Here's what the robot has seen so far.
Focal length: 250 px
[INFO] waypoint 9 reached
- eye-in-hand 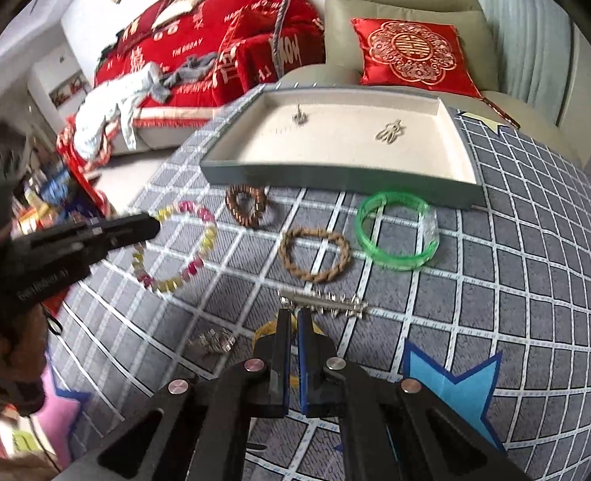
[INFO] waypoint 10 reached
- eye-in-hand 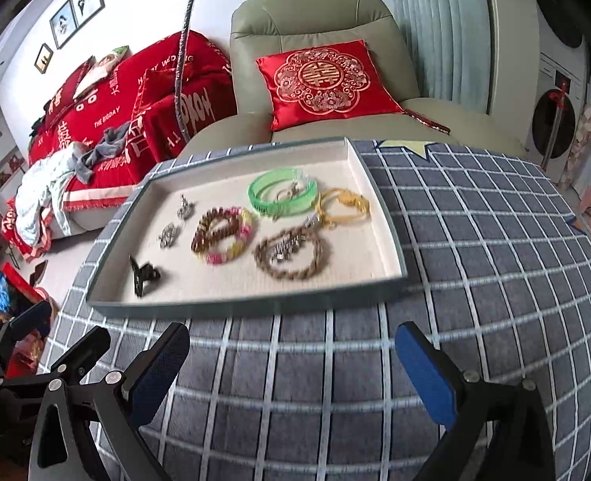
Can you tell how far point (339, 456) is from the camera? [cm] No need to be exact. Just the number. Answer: 10
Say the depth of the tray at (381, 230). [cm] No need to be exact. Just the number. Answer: 20
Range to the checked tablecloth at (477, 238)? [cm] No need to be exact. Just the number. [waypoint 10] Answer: 19
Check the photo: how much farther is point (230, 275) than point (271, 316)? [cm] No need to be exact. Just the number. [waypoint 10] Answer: 3
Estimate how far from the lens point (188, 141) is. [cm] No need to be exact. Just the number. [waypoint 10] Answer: 67
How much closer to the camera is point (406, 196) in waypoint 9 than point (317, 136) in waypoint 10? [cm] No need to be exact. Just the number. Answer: 39
